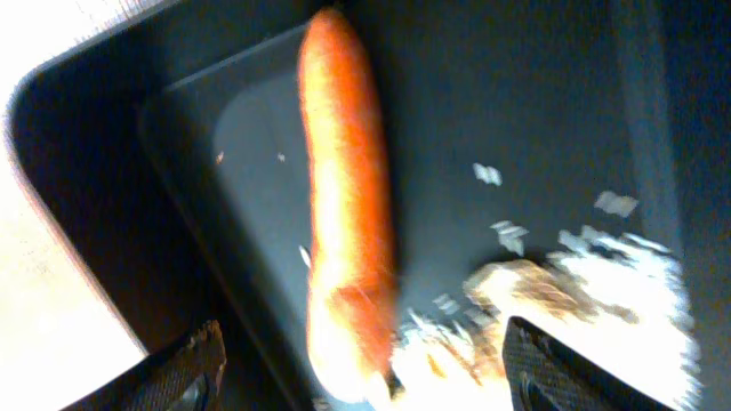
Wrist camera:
fingertip approach distance the carrot (m): 0.032
gripper lateral delta to the carrot (m; positive means left): +0.004
